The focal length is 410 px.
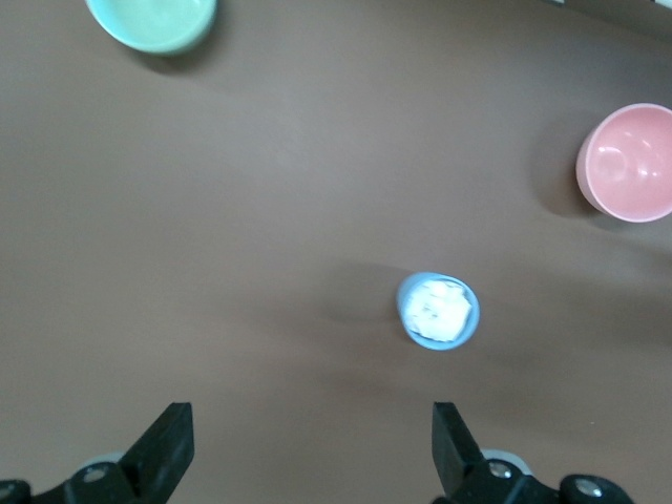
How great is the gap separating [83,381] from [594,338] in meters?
0.67

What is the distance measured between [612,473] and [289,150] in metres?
0.62

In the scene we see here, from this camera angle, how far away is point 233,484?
1.777 ft

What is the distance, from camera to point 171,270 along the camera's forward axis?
512mm

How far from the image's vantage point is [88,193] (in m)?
0.50

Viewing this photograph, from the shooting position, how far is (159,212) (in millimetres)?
505

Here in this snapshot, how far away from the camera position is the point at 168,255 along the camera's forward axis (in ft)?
1.67

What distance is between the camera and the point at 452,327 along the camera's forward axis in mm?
442

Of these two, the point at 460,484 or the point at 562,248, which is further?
the point at 562,248

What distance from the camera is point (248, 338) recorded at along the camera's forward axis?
0.52 metres

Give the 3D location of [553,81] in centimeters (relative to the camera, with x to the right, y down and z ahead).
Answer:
(26.8, -21.9, 50.4)

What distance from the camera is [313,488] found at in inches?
21.50

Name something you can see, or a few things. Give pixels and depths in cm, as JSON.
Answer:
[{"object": "mint-green bowl", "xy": [152, 21], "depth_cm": 46.8}, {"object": "pink bowl", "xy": [629, 162], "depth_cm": 50.1}]

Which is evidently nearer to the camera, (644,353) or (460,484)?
(460,484)

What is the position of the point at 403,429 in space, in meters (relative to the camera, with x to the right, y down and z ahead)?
(0.086, 0.232, 0.542)

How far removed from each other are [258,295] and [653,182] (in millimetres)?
509

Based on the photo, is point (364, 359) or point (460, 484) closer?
point (460, 484)

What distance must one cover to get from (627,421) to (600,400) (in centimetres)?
5.0
